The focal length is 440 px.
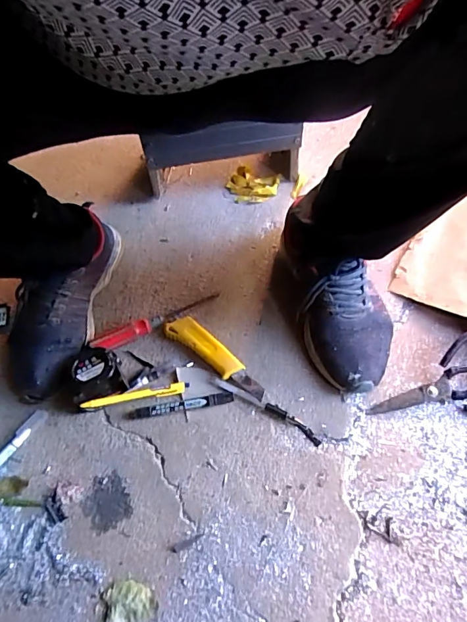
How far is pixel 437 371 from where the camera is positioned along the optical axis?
0.572 m

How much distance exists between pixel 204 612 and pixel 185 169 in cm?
65.7

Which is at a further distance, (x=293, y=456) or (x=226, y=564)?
(x=293, y=456)

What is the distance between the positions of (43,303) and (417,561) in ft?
1.748

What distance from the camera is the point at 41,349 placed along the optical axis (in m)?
0.577

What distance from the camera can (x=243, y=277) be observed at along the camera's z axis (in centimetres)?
67.6

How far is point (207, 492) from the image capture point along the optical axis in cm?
51.9

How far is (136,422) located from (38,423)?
12.8cm

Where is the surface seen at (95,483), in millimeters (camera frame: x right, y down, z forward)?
(-165, 207, 533)

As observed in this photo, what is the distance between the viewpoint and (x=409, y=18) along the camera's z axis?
0.243 metres

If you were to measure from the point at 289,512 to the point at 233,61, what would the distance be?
446 millimetres

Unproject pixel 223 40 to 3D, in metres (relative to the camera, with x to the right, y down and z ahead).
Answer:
(-0.005, -0.155, 0.255)

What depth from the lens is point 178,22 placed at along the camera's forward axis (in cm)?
23.4

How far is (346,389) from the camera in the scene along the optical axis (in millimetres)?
547

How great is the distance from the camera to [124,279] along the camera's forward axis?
689 mm

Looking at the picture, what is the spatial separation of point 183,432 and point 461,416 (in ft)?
1.123

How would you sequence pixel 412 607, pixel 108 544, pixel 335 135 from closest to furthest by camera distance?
pixel 412 607 → pixel 108 544 → pixel 335 135

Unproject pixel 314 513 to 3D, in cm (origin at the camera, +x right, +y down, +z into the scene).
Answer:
(9.1, 22.6, 49.6)

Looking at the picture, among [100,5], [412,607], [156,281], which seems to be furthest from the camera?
[156,281]

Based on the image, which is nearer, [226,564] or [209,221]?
[226,564]

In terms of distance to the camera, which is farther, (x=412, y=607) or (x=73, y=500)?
(x=73, y=500)

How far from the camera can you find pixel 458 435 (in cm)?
53.2

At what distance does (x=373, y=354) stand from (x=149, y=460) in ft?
0.999
